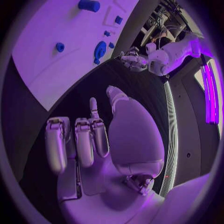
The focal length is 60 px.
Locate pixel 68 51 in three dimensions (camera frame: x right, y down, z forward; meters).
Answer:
(-0.091, -0.105, 0.096)

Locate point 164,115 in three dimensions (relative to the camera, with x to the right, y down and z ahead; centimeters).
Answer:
(133.1, 6.2, 119.0)

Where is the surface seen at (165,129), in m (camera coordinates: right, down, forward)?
(1.254, 0.310, 1.070)

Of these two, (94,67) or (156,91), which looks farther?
(156,91)

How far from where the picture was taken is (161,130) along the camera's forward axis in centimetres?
97.4

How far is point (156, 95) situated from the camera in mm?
1244

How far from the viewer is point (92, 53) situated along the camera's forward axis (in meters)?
0.186

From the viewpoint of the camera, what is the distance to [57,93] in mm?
152

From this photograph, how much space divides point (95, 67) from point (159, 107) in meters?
1.457

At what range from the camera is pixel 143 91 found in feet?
3.467

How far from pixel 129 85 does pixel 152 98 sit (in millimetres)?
604

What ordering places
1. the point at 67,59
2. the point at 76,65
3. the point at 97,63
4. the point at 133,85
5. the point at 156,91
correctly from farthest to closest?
the point at 156,91 → the point at 133,85 → the point at 97,63 → the point at 76,65 → the point at 67,59

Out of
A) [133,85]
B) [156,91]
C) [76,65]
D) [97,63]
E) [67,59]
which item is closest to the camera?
[67,59]

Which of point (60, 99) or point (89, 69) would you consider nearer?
point (60, 99)

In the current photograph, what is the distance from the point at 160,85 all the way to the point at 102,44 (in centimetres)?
218.2

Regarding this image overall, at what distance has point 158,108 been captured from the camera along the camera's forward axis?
3.710ft

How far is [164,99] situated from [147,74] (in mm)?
775

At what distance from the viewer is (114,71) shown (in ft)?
2.965

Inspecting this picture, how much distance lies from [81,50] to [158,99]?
5.481 ft

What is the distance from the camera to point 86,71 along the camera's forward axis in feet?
0.786

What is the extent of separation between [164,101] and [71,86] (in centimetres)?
206.4

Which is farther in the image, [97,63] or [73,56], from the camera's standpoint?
[97,63]

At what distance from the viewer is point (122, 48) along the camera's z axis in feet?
1.330
